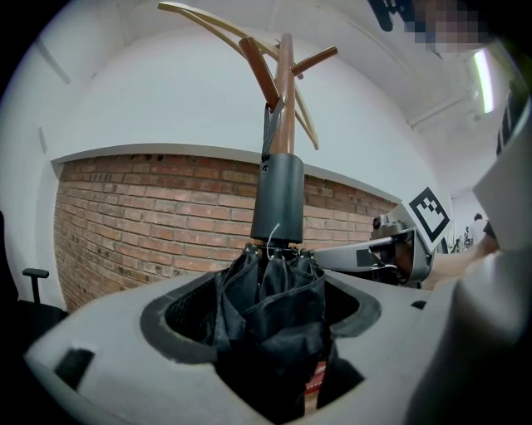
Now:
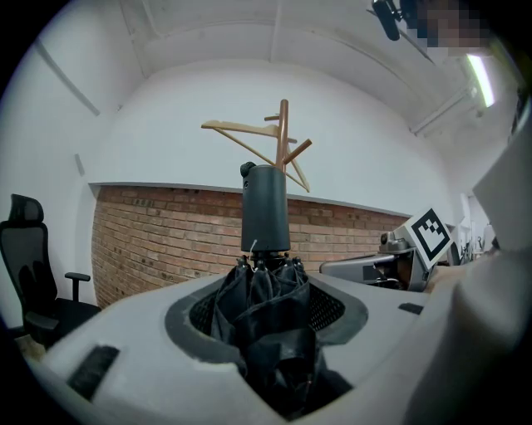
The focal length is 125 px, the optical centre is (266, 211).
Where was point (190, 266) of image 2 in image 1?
[149, 258]
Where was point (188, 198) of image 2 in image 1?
[149, 167]
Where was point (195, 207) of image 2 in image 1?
[157, 178]
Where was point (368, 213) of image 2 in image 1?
[369, 198]
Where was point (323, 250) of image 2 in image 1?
[322, 238]
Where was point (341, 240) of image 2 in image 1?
[341, 226]
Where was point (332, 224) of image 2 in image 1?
[333, 206]
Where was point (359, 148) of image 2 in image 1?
[363, 123]
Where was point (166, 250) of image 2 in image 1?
[121, 236]
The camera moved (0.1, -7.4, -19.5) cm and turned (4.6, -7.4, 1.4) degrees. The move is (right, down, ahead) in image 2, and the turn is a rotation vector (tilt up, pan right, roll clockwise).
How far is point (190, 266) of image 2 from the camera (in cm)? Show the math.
Match in image 1: (149, 258)
Lens distortion: too large to triangulate
Depth: about 67.1 cm
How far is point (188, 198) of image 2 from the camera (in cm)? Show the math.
Match in image 1: (149, 167)
Lens distortion: too large to triangulate
Depth: about 73.4 cm
